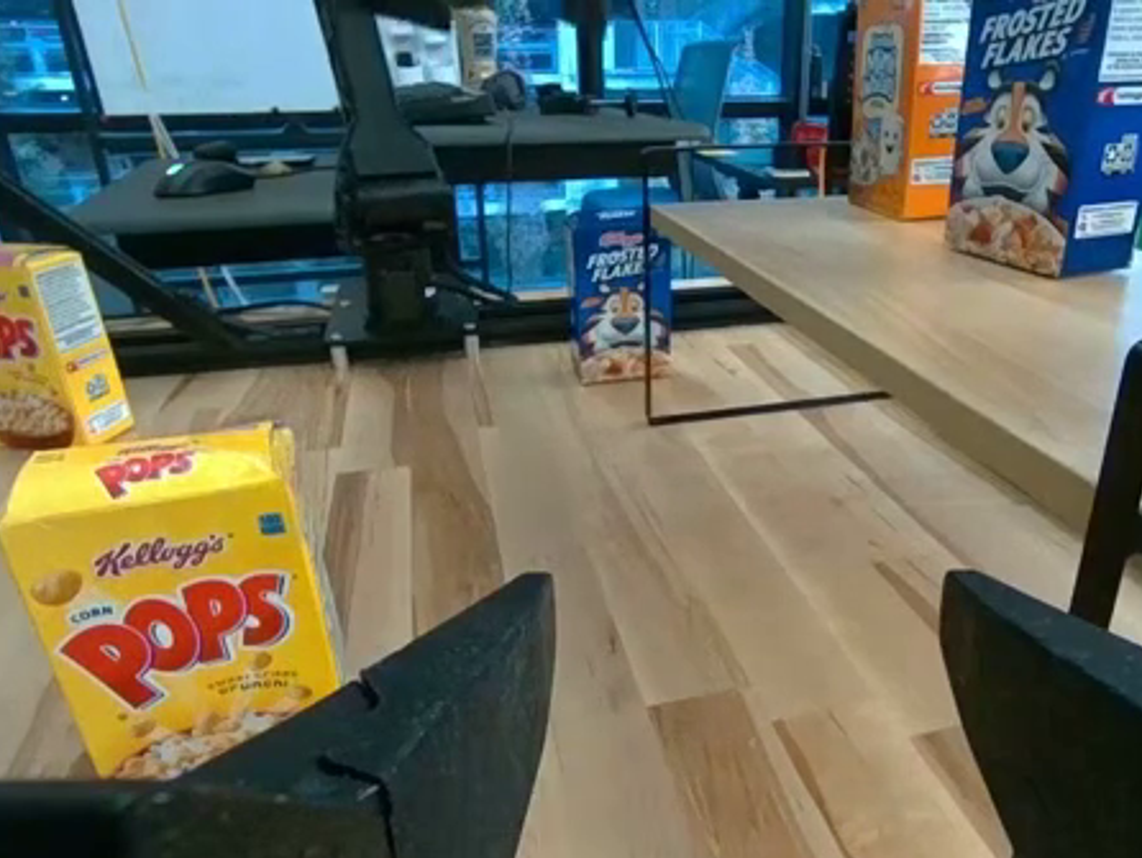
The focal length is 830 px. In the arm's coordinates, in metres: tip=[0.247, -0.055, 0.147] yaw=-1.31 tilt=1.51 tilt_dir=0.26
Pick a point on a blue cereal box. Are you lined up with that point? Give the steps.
Blue cereal box: at (1069, 60)
Where the gripper would land if lowered straight down: below the picture
Offset right in the picture ≈ 0.135 m
Offset up in the picture ≈ 0.258 m
Picture right, in the arm's axes = (cos(yaw), sin(yaw)) = (cos(-1.31), sin(-1.31)) = (0.258, -0.966)
Picture up, in the arm's axes = (-sin(yaw), cos(yaw)) = (0.966, 0.258)
Move = offset right × picture right + offset up × picture up = 0.135 × (0.258, -0.966) + 0.258 × (0.966, 0.258) = (0.284, -0.064) m
Target = tip + move = (0.247, -0.055) + (0.284, -0.064) = (0.531, -0.119) m
Distance to move = √(0.284² + (-0.064)²) = 0.291 m
Lined up (within 0.02 m)? 0.291 ≥ 0.02, so no
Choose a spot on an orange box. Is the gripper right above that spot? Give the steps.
Orange box: at (915, 126)
Where the gripper would land if lowered straight down: below the picture
Offset right in the picture ≈ 0.112 m
Offset up in the picture ≈ 0.383 m
Picture right, in the arm's axes = (cos(yaw), sin(yaw)) = (cos(-1.31), sin(-1.31)) = (0.258, -0.966)
Picture up, in the arm's axes = (-sin(yaw), cos(yaw)) = (0.966, 0.258)
Move = offset right × picture right + offset up × picture up = 0.112 × (0.258, -0.966) + 0.383 × (0.966, 0.258) = (0.399, -0.009) m
Target = tip + move = (0.247, -0.055) + (0.399, -0.009) = (0.646, -0.064) m
Distance to move = √(0.399² + (-0.009)²) = 0.399 m
Lined up (within 0.02 m)? 0.399 ≥ 0.02, so no
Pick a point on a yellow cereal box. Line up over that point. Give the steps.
Yellow cereal box: at (147, 526)
Where the gripper would land if lowered straight down: below the picture
Offset right in the picture ≈ -0.159 m
Offset up in the picture ≈ 0.109 m
Picture right, in the arm's axes = (cos(yaw), sin(yaw)) = (cos(-1.31), sin(-1.31)) = (0.258, -0.966)
Picture up, in the arm's axes = (-sin(yaw), cos(yaw)) = (0.966, 0.258)
Move = offset right × picture right + offset up × picture up = -0.159 × (0.258, -0.966) + 0.109 × (0.966, 0.258) = (0.064, 0.182) m
Target = tip + move = (0.247, -0.055) + (0.064, 0.182) = (0.311, 0.127) m
Distance to move = √(0.064² + 0.182²) = 0.193 m
Lined up before the move (within 0.02 m)? 0.193 ≥ 0.02, so no
